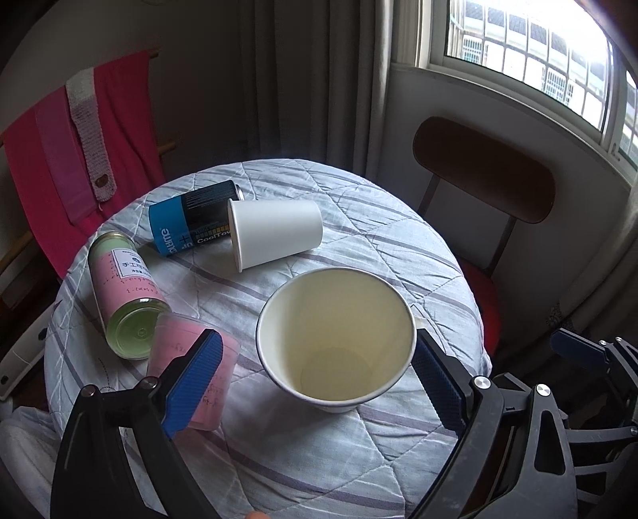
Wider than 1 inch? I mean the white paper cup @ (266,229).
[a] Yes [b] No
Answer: a
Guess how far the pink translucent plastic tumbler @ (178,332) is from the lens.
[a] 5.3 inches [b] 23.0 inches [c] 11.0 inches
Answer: a
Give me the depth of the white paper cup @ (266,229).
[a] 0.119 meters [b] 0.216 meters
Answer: b
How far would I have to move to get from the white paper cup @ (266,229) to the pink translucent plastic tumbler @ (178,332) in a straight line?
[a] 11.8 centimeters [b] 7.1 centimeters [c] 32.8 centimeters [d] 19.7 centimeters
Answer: a
